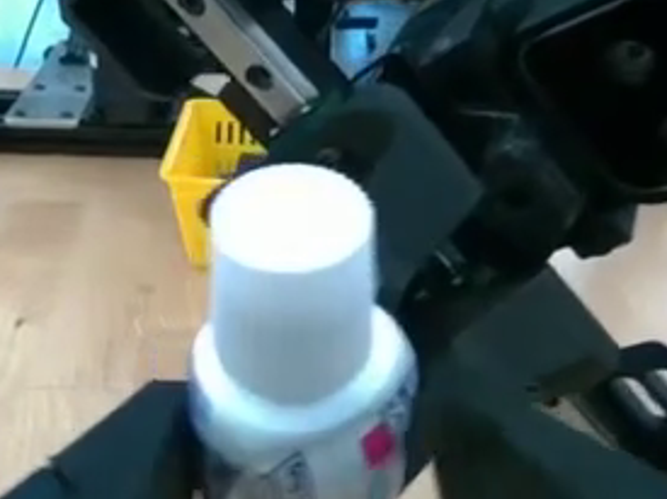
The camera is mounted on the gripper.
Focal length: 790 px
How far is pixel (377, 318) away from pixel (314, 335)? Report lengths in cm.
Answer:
~1.3 cm
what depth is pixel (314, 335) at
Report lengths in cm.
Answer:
~7.9 cm
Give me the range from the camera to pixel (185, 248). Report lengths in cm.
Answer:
~42.8 cm
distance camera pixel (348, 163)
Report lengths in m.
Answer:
~0.142 m
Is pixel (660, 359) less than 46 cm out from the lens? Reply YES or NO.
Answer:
YES
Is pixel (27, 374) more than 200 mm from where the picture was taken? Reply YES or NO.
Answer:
YES
